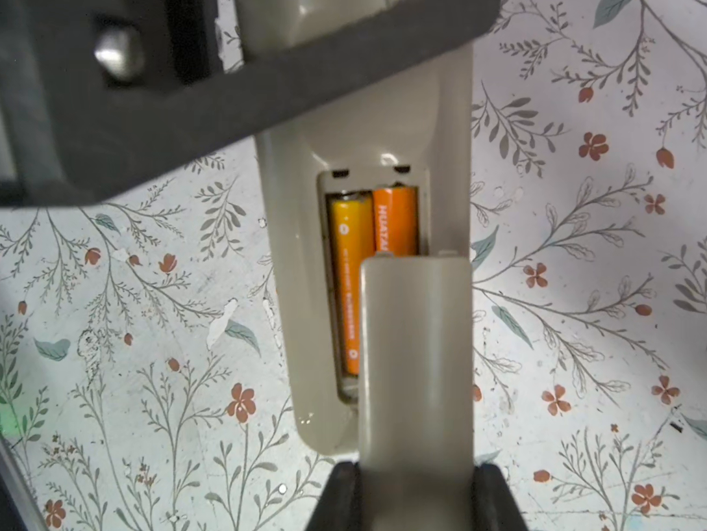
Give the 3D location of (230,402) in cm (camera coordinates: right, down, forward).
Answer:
(-7.0, 7.5, 27.5)

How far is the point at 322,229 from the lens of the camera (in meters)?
0.089

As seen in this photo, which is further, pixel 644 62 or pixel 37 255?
pixel 37 255

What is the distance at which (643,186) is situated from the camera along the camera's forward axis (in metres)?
0.222

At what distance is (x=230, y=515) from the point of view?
26.4 centimetres

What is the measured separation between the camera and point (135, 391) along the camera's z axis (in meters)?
0.295

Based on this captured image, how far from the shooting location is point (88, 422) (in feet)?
0.988

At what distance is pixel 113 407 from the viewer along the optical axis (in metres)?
0.298

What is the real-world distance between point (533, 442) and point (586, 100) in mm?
185

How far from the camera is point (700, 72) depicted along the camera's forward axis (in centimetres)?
22.1

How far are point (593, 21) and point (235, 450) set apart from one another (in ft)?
1.061

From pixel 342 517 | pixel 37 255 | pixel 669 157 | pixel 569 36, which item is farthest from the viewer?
pixel 37 255

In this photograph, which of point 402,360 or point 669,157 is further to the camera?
point 669,157

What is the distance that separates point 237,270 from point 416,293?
220 mm

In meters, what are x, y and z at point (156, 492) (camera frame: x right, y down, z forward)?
(-0.111, 0.122, 0.280)

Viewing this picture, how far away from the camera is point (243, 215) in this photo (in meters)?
0.294

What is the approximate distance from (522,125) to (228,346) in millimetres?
218

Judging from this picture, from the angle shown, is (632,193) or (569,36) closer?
(632,193)

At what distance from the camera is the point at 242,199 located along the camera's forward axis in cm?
29.6

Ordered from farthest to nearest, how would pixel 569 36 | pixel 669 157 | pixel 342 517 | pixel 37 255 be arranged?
pixel 37 255
pixel 569 36
pixel 669 157
pixel 342 517

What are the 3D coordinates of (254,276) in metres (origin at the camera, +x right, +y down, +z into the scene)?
(-0.059, 0.005, 0.284)

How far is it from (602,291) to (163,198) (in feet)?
0.926
